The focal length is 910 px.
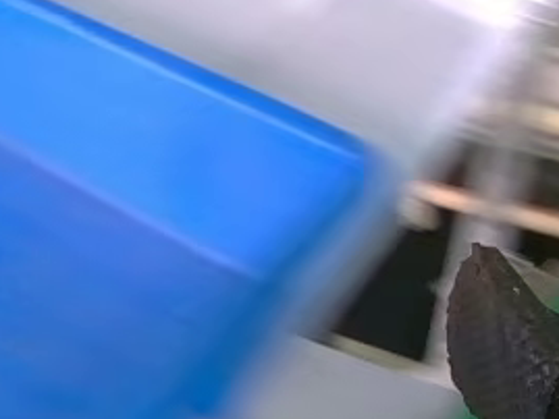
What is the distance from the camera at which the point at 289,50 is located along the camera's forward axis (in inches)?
19.47

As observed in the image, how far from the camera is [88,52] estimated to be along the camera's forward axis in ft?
1.16

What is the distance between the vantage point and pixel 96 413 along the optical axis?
29.5cm

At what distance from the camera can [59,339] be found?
31.6 cm

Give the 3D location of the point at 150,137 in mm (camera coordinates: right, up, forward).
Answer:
(-52, 29, 358)

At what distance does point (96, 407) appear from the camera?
297 millimetres

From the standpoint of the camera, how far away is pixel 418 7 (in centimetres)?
54.3

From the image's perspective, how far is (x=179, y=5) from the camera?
1.720 feet

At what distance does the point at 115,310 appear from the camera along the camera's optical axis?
333mm

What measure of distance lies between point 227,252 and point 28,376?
0.10 metres

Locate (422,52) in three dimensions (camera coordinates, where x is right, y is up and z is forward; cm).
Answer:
(7.2, 8.2, 49.6)

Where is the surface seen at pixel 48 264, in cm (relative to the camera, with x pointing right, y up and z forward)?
(-9.0, -2.2, 34.3)

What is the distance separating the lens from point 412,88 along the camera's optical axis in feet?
1.52
